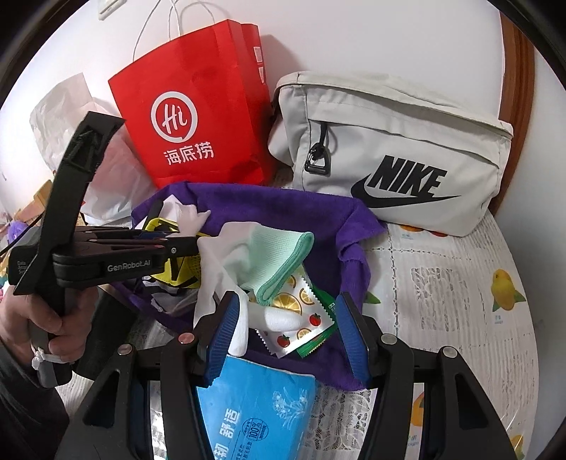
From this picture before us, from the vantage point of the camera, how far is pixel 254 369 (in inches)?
5.00

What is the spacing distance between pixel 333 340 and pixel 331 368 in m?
0.023

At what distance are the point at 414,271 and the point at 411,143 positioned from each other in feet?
0.481

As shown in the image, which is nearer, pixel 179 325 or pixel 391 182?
pixel 179 325

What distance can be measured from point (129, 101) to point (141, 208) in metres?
0.185

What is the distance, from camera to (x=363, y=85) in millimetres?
182

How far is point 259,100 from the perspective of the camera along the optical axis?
0.274m

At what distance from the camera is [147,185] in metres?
0.362

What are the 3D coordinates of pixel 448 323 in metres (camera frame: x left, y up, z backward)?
(-0.172, -0.088, -0.173)

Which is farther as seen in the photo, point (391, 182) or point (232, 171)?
point (232, 171)

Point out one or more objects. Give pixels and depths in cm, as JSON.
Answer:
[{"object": "mint green cloth", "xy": [279, 254], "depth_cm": 18.0}, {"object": "pale grey Nike bag", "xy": [389, 148], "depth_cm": 20.4}, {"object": "fruit-printed sachet", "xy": [300, 318], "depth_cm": 16.6}, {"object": "lemon-patterned tablecloth", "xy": [460, 283], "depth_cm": 20.0}, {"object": "red paper bag", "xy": [197, 120], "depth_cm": 25.1}, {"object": "white cloth", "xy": [226, 269], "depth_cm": 17.6}]

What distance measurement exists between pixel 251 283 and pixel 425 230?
247 millimetres

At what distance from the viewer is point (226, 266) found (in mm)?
178

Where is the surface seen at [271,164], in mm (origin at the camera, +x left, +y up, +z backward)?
(27, 125, -345)

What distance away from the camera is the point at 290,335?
0.169m

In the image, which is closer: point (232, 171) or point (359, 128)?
point (359, 128)

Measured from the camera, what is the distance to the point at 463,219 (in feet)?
0.726

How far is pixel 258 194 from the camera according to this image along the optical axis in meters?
0.299
